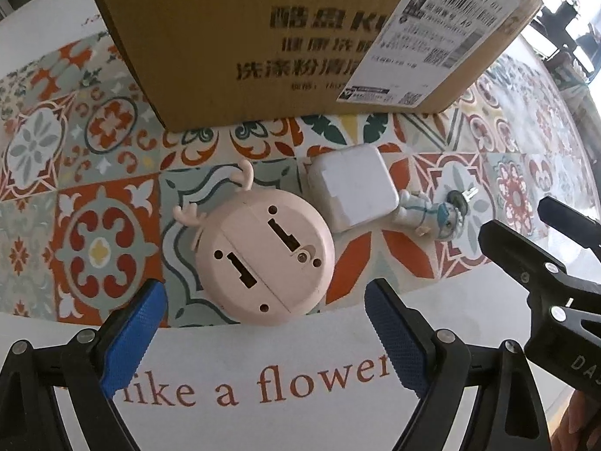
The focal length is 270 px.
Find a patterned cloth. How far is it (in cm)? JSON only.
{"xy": [68, 180], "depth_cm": 16.6}
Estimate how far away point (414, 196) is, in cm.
16.7
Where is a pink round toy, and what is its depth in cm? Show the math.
Pixel: (264, 249)
Edge pixels: (226, 201), (305, 313)
Size in pixels = √((305 − 226)² + (313 − 201)²) = 137 px
Real size ≈ 6.8 cm
Depth = focal length × real size / size in pixels = 270 × 6.8 / 137 = 13.4 cm
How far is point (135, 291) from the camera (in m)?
0.150
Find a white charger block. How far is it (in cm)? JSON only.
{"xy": [351, 186], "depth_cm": 14.3}
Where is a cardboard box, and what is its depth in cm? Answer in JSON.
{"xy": [235, 17], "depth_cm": 9.0}
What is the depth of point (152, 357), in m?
0.139
